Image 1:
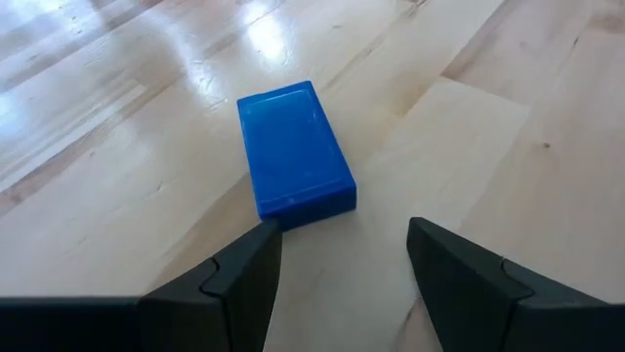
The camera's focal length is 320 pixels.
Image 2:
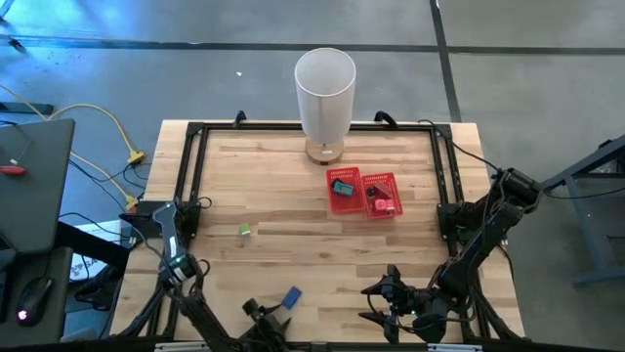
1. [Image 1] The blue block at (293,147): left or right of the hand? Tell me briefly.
To bring the tool in line with the blue block at (293,147), nudge it left.
